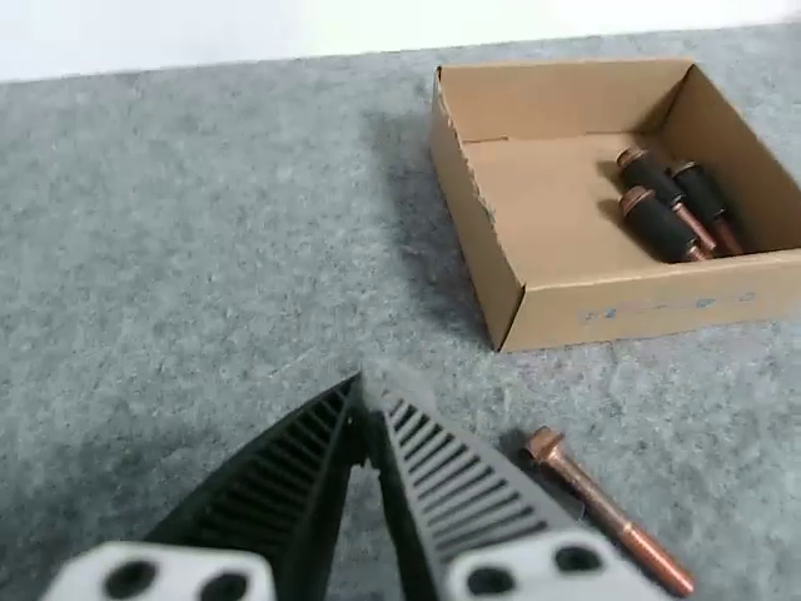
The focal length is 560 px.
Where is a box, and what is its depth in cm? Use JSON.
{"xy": [530, 137], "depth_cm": 34.3}
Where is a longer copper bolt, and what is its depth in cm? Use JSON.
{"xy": [543, 443], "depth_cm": 21.6}
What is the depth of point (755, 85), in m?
0.399
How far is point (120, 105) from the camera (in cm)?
34.4
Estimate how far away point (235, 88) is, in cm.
36.2
